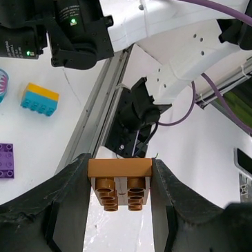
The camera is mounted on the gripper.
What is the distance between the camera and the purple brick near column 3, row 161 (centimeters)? roughly 45.4cm
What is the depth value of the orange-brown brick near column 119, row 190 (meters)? roughly 0.148m
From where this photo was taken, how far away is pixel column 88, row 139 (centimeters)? roughly 60.0cm
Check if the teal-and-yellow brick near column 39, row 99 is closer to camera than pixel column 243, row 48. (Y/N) N
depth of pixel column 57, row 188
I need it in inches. roughly 3.7in
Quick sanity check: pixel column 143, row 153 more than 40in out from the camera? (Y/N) N
